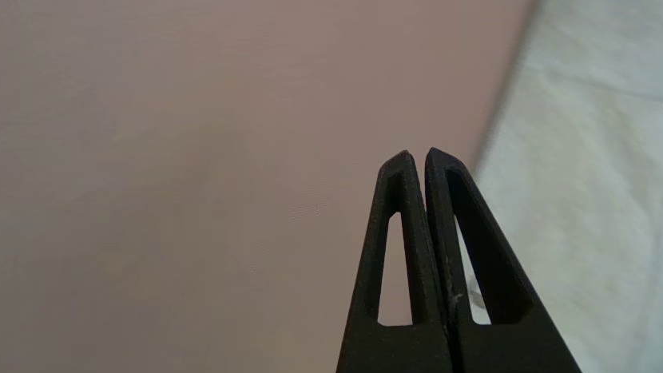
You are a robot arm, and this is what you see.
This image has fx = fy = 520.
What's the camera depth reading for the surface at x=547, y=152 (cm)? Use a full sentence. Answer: From the viewpoint of this photo, the surface at x=547, y=152 is 88.6 centimeters away.
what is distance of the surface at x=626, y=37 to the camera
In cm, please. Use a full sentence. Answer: Relative to the camera, the surface at x=626, y=37 sits at a depth of 96.1 centimeters.
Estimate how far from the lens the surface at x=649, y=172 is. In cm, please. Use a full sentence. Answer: The camera is separated from the surface at x=649, y=172 by 83.2 centimeters.
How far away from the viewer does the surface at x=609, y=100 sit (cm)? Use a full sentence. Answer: The surface at x=609, y=100 is at a depth of 90.7 centimeters.
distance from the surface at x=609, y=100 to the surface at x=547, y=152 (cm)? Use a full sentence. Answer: From the surface at x=609, y=100 to the surface at x=547, y=152 it is 16.0 centimeters.
